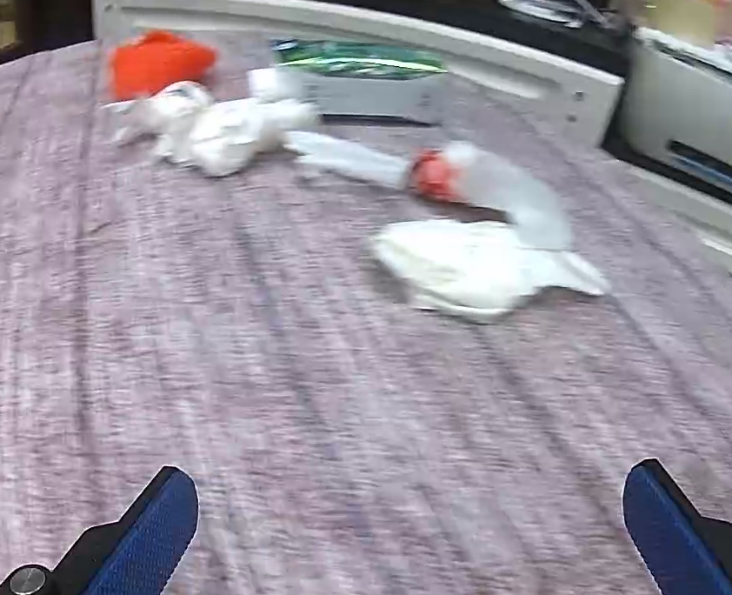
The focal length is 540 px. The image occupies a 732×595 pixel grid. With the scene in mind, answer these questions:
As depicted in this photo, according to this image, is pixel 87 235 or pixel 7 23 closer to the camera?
pixel 87 235

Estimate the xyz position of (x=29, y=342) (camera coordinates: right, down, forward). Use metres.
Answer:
(-0.146, 0.018, 0.198)

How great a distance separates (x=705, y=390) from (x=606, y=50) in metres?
0.489

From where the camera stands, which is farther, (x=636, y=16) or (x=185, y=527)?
(x=636, y=16)

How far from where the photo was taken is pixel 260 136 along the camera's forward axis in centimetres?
28.9

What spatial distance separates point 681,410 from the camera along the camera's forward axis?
0.210 metres

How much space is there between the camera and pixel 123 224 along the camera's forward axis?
25.8 cm

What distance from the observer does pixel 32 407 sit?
0.176 meters

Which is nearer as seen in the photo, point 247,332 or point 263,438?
point 263,438

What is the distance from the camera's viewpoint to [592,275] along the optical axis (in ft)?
0.845

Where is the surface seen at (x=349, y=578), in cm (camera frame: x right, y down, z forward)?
(-0.6, 8.6, 14.9)

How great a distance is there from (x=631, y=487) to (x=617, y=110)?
617 millimetres

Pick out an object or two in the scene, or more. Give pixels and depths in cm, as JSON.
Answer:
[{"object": "green-topped box", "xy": [366, 82], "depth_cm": 33.7}, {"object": "desk", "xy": [322, 430], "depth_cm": 18.8}]

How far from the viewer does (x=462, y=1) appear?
58.9cm

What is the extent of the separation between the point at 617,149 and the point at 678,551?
25.76 inches

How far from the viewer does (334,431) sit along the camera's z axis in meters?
0.188

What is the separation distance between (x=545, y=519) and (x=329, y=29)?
24.89 inches

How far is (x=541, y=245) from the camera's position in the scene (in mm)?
249
